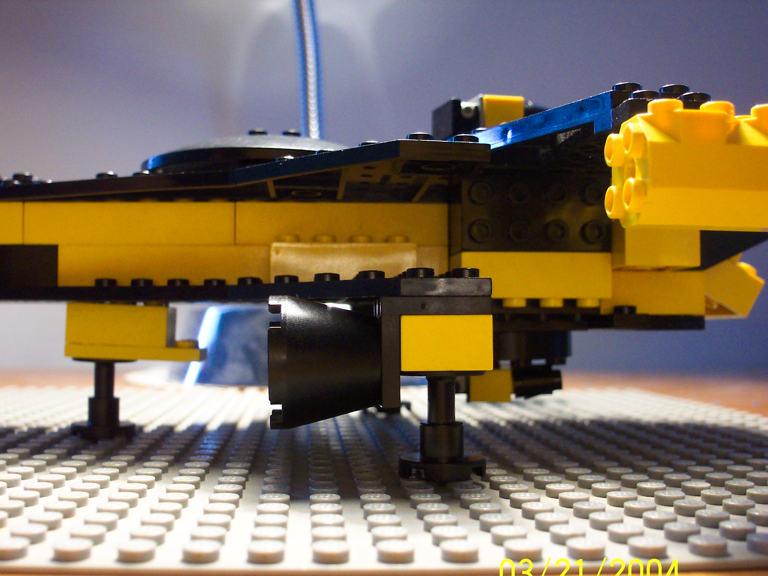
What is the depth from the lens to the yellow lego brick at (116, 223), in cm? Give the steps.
Edge pixels: (23, 223), (234, 223)
Actual size across the view ≈ 4.9 cm
Size in pixels = 234 − 23 = 211 px
Focal length ≈ 910 px
Depth = focal length × actual size / size in pixels = 910 × 4.9 / 211 = 21.1 cm
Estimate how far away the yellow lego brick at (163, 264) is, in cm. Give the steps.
Edge pixels: (57, 264), (269, 264)
Actual size across the view ≈ 4.8 cm
Size in pixels = 269 − 57 = 212 px
Depth = focal length × actual size / size in pixels = 910 × 4.8 / 212 = 20.6 cm
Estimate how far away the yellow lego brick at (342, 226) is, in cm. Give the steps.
Edge pixels: (235, 223), (448, 224)
Actual size across the view ≈ 4.9 cm
Size in pixels = √((448 − 235)² + (224 − 223)²) = 213 px
Depth = focal length × actual size / size in pixels = 910 × 4.9 / 213 = 20.9 cm
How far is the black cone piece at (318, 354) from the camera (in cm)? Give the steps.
Edge pixels: (287, 295), (287, 428)
Actual size across the view ≈ 2.4 cm
Size in pixels = 428 − 295 = 133 px
Depth = focal length × actual size / size in pixels = 910 × 2.4 / 133 = 16.4 cm
